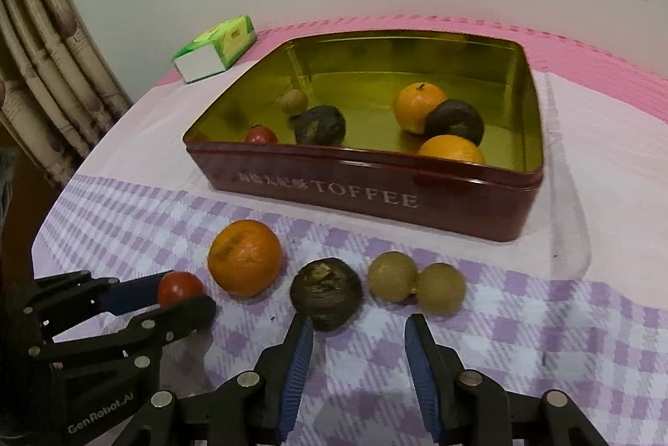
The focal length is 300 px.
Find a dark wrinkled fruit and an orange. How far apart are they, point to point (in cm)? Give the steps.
Dark wrinkled fruit: pixel (326, 291), depth ≈ 13.5 cm
Orange: pixel (245, 254), depth ≈ 14.3 cm
Difference in the image plane ≈ 4.5 cm
Depth difference = 14.3 - 13.5 = 0.8 cm
Straight-line distance = √(difference in the image plane² + depth difference²) = √(4.5² + 0.8²) = 4.6 cm
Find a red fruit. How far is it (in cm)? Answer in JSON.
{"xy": [178, 287], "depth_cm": 14.5}
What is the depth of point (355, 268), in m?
0.160
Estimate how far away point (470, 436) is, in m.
0.056
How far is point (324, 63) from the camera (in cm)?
27.3
